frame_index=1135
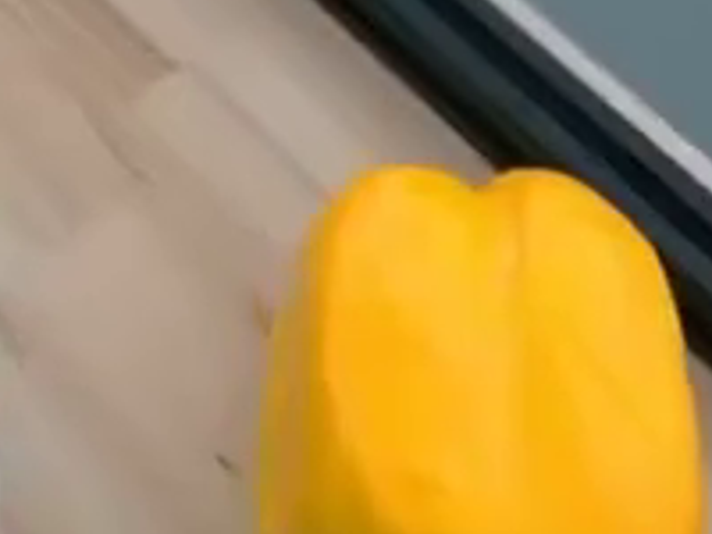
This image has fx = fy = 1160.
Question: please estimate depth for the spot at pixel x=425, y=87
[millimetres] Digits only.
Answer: 271

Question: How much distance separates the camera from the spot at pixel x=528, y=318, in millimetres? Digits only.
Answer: 181

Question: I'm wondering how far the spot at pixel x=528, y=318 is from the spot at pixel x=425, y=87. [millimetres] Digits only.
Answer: 104

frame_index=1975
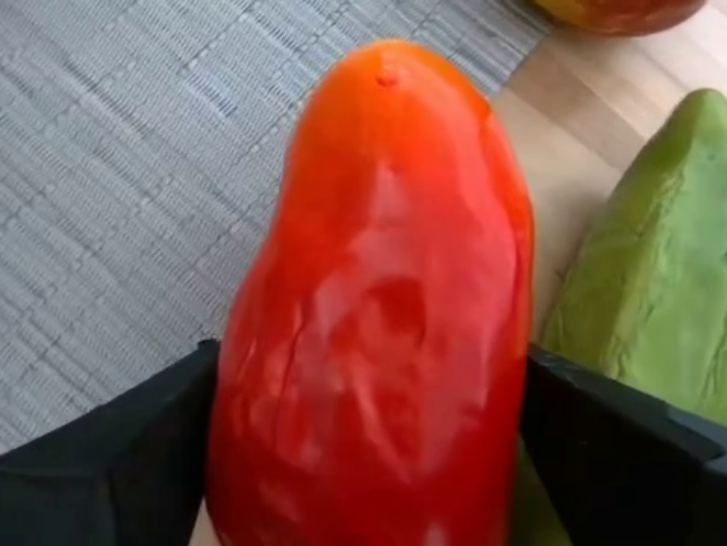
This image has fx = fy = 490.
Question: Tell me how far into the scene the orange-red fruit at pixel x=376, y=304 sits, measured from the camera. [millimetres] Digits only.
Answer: 75

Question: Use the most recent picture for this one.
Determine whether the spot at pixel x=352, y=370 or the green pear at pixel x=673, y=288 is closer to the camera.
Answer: spot at pixel x=352, y=370

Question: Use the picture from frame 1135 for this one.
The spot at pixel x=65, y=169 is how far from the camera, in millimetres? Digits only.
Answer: 249

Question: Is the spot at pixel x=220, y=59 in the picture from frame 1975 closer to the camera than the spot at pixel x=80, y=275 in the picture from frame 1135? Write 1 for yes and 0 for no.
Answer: 1

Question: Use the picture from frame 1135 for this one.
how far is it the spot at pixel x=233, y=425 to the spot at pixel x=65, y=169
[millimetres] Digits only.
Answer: 70

